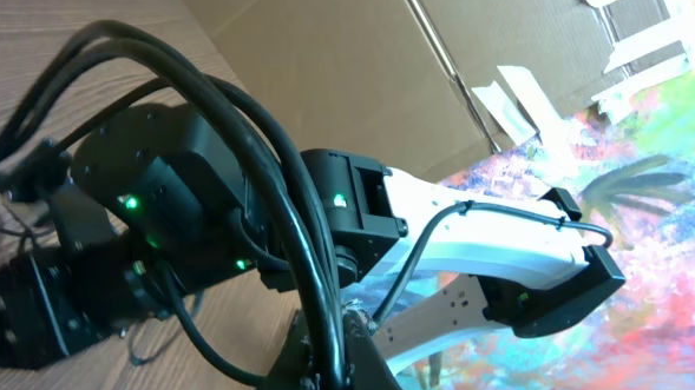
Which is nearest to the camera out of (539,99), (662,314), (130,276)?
(130,276)

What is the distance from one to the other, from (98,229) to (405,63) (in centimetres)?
75.7

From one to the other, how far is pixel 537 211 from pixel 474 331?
0.455 feet

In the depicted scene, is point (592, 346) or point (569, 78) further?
point (592, 346)

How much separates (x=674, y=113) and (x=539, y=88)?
29.3cm

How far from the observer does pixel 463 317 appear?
39.5 centimetres

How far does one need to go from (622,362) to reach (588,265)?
1.07 m

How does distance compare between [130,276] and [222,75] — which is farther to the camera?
[222,75]

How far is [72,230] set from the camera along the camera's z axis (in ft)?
0.77

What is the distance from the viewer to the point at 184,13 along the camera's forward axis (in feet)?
2.78

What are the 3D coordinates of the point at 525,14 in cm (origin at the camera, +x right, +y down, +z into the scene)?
(37.7, -38.3, 81.2)

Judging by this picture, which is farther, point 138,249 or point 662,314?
point 662,314

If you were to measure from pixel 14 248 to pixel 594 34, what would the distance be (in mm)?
1035

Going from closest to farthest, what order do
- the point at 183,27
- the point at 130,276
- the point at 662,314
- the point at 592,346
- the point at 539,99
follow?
the point at 130,276
the point at 183,27
the point at 539,99
the point at 662,314
the point at 592,346

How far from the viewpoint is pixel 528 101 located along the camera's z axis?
0.88 meters

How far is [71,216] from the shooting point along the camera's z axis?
23.9 centimetres

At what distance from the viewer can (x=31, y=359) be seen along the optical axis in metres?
0.20

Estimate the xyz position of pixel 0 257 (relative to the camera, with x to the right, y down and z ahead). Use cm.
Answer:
(-32.5, 5.9, 34.8)

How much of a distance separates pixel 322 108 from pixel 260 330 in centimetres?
54.2

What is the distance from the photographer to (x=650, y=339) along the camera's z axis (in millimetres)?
1070

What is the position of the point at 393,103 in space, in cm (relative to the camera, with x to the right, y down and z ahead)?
(10.8, -21.7, 90.5)

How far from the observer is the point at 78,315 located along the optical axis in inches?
8.54

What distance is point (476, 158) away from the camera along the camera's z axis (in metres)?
0.94
